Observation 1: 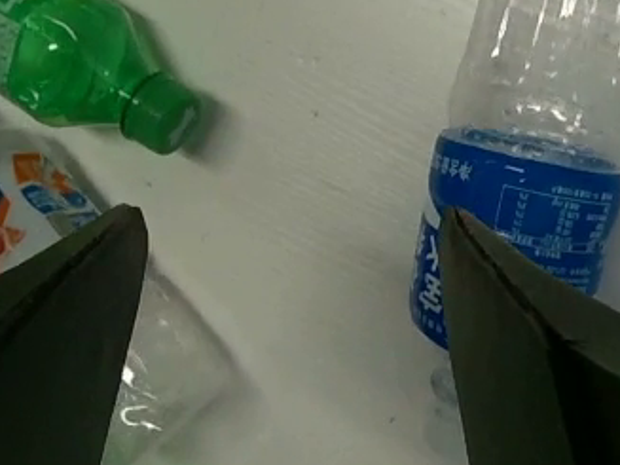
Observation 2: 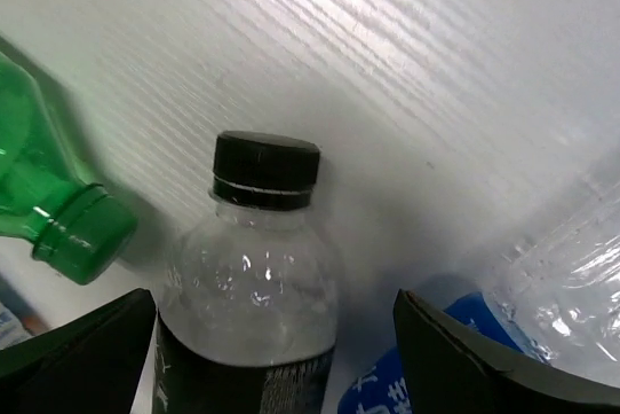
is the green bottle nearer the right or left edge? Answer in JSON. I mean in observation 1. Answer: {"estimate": "left"}
